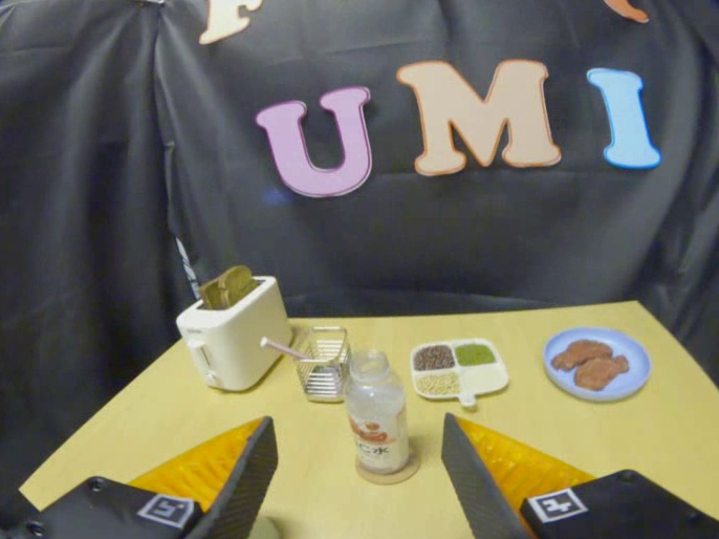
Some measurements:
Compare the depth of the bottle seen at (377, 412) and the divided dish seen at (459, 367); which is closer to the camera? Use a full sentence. Checking the bottle seen at (377, 412) against the divided dish seen at (459, 367), the one with less depth is the bottle.
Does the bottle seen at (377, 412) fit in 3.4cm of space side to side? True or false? False
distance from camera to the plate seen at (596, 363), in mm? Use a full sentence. Along the camera's viewing axis, the plate seen at (596, 363) is 463mm out.
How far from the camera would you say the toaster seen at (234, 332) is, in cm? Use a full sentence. The depth of the toaster seen at (234, 332) is 55.0cm.
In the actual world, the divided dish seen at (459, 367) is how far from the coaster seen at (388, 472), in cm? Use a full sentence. Taking depth into account, the divided dish seen at (459, 367) and the coaster seen at (388, 472) are 25.0cm apart.
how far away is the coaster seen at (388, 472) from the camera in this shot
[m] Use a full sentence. From where the picture was taken, the coaster seen at (388, 472) is about 0.356m away.
